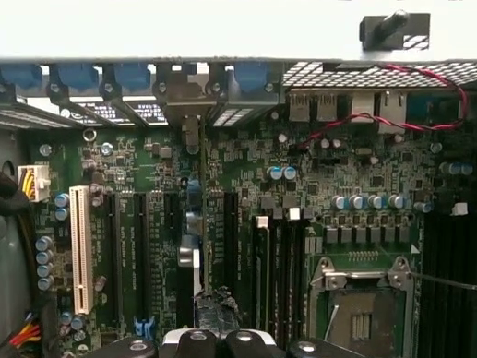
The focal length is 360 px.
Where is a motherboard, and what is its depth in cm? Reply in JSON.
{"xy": [161, 219], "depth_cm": 25.3}
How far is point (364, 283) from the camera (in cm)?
25.9
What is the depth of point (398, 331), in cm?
26.4
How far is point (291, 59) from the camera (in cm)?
9.9
